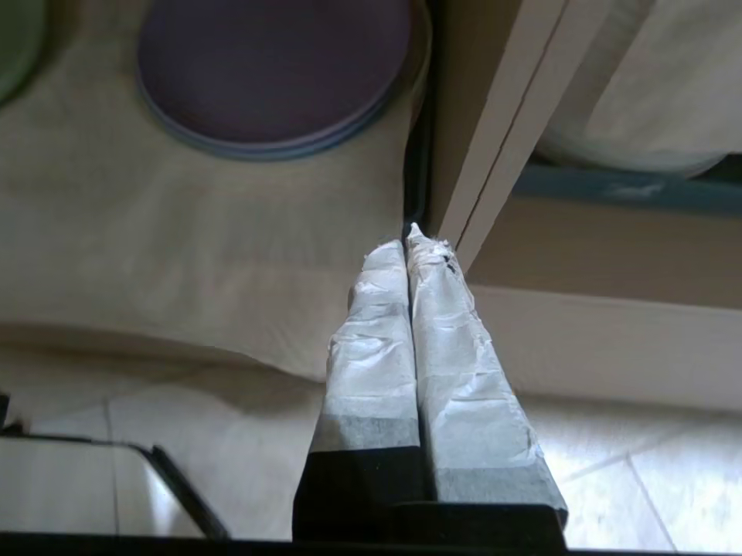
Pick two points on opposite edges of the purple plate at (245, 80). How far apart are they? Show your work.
Actual span ≈ 16.9 cm
Opposite edges: (139, 80), (395, 80)
Span in the image = 395 - 139 = 256 px
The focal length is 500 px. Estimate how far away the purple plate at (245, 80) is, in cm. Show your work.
Distance = focal length * actual span / span in the image = 500 * 16.9 / 256 = 33.0 cm
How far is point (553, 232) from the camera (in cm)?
36.9
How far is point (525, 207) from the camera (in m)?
0.377
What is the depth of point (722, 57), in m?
0.270
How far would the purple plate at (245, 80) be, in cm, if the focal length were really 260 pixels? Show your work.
Distance = focal length * actual span / span in the image = 260 * 16.9 / 256 = 17.2 cm
